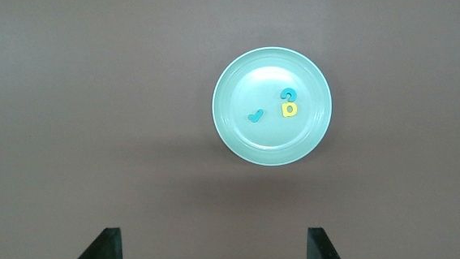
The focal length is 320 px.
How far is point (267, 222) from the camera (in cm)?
56.8
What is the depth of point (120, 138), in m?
0.566
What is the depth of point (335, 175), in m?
0.552
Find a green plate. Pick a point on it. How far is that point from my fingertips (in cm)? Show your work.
Where the fingertips would meet: at (215, 234), depth ~ 16.4 cm
Green plate: at (271, 107), depth ~ 54.0 cm
Forward = object depth - fingertip depth = 54.0 - 16.4 = 37.6 cm
Right of the fingertips ~ 7.2 cm
Down from the fingertips ~ -7.6 cm
Straight-line distance = sqrt(forward**2 + right**2 + down**2) = sqrt(37.6**2 + 7.2**2 + (-7.6)**2) = 39.0 cm
